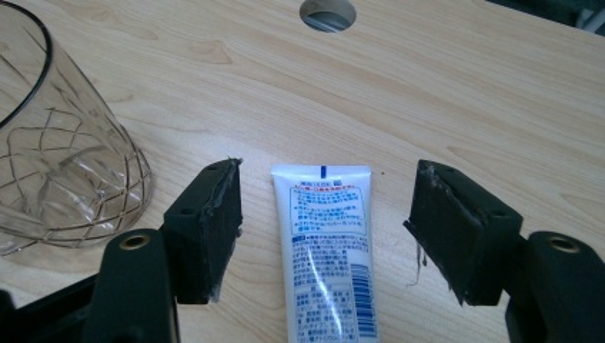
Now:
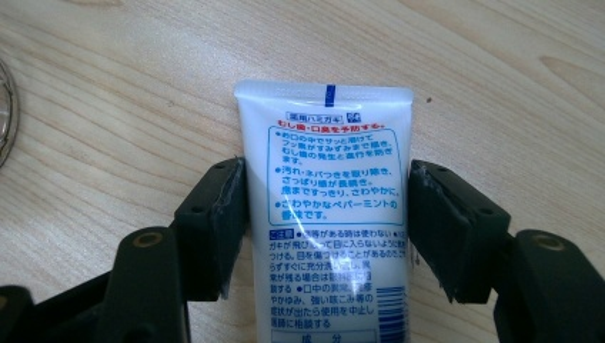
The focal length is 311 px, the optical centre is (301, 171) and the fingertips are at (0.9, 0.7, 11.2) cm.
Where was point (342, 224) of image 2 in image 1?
[331, 232]
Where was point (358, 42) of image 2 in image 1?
[339, 144]
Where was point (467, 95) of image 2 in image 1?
[405, 169]
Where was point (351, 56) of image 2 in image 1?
[335, 151]
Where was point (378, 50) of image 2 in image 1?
[351, 148]
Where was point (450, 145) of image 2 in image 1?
[397, 197]
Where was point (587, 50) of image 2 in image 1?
[475, 142]
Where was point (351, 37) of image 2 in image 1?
[335, 142]
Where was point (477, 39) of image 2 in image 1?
[408, 139]
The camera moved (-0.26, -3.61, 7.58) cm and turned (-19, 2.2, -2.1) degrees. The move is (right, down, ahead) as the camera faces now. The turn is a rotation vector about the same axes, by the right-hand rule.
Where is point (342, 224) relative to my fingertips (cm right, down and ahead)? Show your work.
Match in image 1: (331, 232)
Lens distortion: small
Without the rotation = (331, 232) rotated by (19, -2.2, 2.1) degrees = (318, 129)
Disparity in y = 129 − 224 = -95 px
Pixels from centre = 129 − 171 = -42 px
Depth = (focal length × move down − pixels from centre × move ahead) / disparity = (311 × (-3.61) − (-42) × 7.58) / (-95) = (-1122.71 − (-318.36)) / (-95) = -804.35 / (-95) = 8.5 cm
Right of the camera = (x − centre x) × depth / focal length = (342 − 301) × 8.5 / 311 = 1.1 cm
Down from the camera = (y − centre y) × depth / focal length = (224 − 171) × 8.5 / 311 = 1.4 cm
From the fingertips = (right, down, depth) − fingertips = (1.1, 1.4, 8.5) − (0.9, 0.7, 11.2) = (0.2, 0.7, -2.7) cm
Between the fingers? maybe
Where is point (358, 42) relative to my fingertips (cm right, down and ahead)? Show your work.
Match in image 1: (339, 144)
Lens distortion: small, but the shift is too small to rely on once the turn is undone
Depth by eye ≈ 12.0 cm
Right of the camera = (x − centre x) × depth / focal length = (358 − 301) × 12.0 / 311 = 2.2 cm
Down from the camera = (y − centre y) × depth / focal length = (42 − 171) × 12.0 / 311 = -5.0 cm
From the fingertips = (right, down, depth) − fingertips = (2.2, -5.0, 12.0) − (0.9, 0.7, 11.2) = (1.3, -5.7, 0.8) cm
Between the fingers? no
